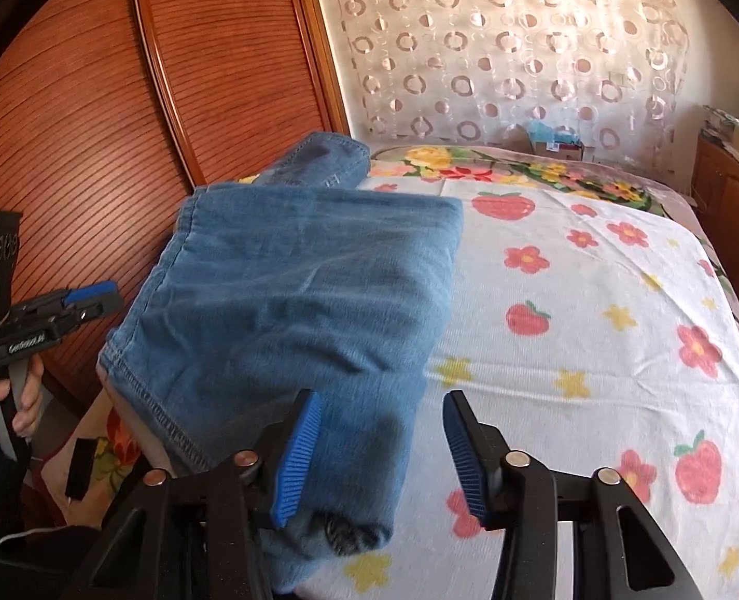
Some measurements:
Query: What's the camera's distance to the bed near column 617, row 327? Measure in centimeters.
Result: Maybe 18.8 cm.
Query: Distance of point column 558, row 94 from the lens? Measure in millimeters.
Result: I'd estimate 1361 mm.
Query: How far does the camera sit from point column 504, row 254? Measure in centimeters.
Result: 27.3 cm from the camera.
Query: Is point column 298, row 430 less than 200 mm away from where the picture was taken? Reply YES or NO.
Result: YES
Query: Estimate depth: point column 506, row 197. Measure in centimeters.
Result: 35.6 cm or so.
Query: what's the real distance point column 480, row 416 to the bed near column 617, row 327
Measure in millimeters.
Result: 133 mm or so.
